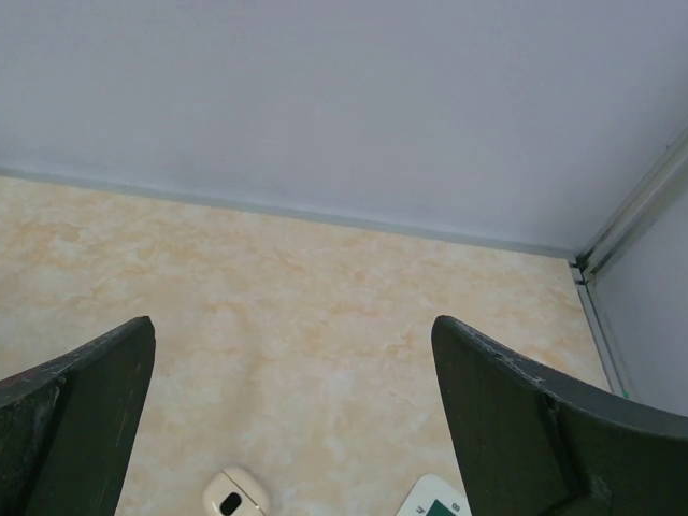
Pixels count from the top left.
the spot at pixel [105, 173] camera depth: 616 mm
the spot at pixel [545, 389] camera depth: 89 mm
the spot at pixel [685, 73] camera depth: 493 mm
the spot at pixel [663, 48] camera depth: 475 mm
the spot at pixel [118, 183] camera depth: 621 mm
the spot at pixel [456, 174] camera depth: 599 mm
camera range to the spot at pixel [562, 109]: 526 mm
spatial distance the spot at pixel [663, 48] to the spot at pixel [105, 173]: 659 mm
